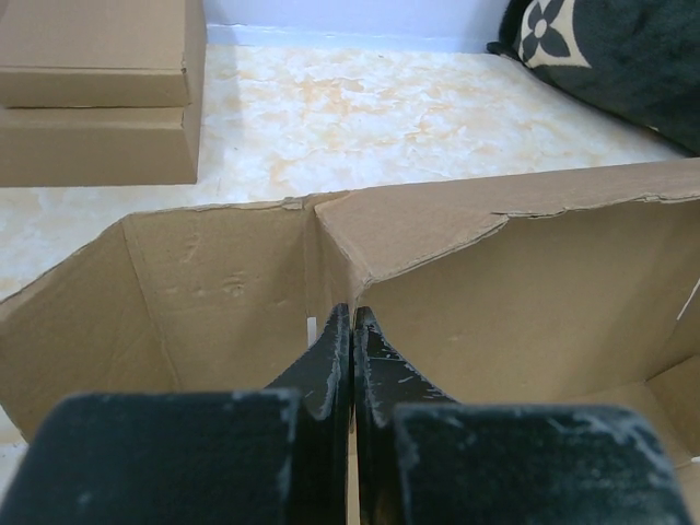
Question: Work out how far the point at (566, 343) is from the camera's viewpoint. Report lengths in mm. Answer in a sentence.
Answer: The point at (566, 343) lies at roughly 266 mm from the camera.

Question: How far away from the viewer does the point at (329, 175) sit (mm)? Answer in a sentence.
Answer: The point at (329, 175) has a depth from the camera of 405 mm.

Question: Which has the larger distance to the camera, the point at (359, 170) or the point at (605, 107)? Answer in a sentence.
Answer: For the point at (359, 170) versus the point at (605, 107), the deeper object is the point at (605, 107).

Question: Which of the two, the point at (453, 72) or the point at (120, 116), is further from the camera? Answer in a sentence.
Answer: Checking the point at (453, 72) against the point at (120, 116), the farther from the camera turns out to be the point at (453, 72).

